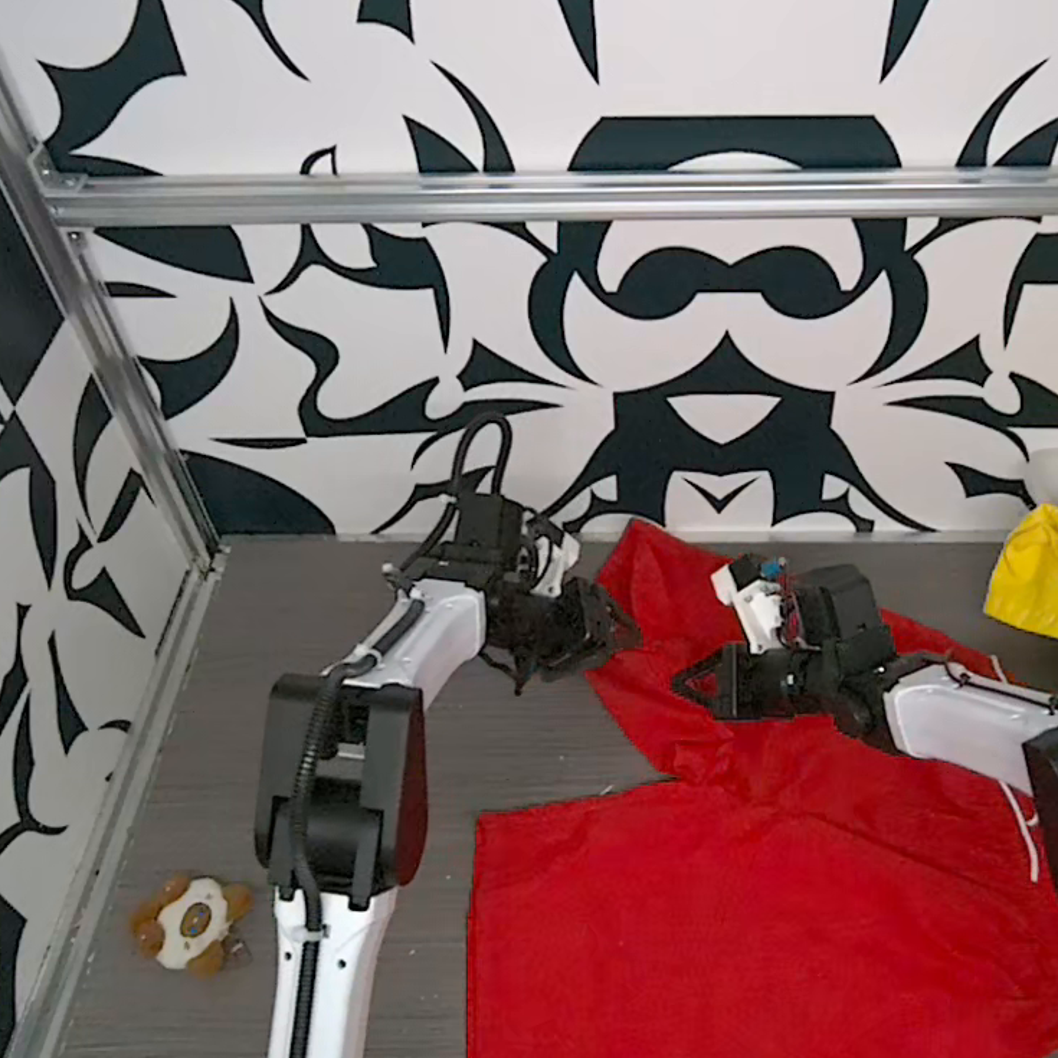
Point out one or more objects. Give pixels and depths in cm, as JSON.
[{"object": "brown white paw toy", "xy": [195, 921], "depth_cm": 91.1}]
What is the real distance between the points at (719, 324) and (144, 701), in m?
0.725
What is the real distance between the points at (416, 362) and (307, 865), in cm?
61.3
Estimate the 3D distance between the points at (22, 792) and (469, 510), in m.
0.462
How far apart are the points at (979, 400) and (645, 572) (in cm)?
40.0
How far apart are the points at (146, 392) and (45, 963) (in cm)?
56.5
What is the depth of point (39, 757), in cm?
96.8
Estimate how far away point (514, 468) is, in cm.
121.9
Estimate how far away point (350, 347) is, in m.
1.095
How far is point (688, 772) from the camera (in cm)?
99.9
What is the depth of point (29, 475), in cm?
96.9
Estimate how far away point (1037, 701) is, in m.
0.684
